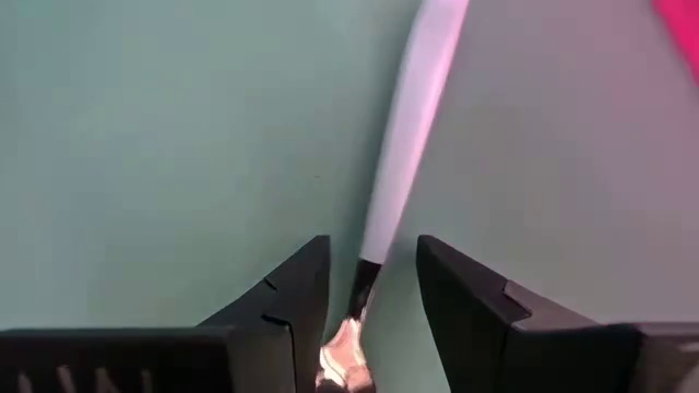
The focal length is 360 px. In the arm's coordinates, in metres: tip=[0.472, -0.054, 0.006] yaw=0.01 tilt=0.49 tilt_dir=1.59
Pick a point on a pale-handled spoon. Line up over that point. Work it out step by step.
Pale-handled spoon: pixel (410, 120)
Going straight down, the gripper lands at: (383, 258)
Gap right in the picture ≈ 0.007 m
Gap up in the picture ≈ 0.042 m
Picture right, in the arm's axes = (cos(yaw), sin(yaw)) = (cos(0.01), sin(0.01)) = (1.000, 0.010)
Picture up, in the arm's axes = (-sin(yaw), cos(yaw)) = (-0.010, 1.000)
Move = gap right * picture right + gap up * picture up = 0.007 * (1.000, 0.010) + 0.042 * (-0.010, 1.000) = (0.007, 0.042) m
New position = tip + move = (0.472, -0.054) + (0.007, 0.042) = (0.479, -0.012) m
Length of the move = sqrt(0.007^2 + 0.042^2) = 0.043 m
Lined up already (within 0.02 m)? 0.043 >= 0.02, so no
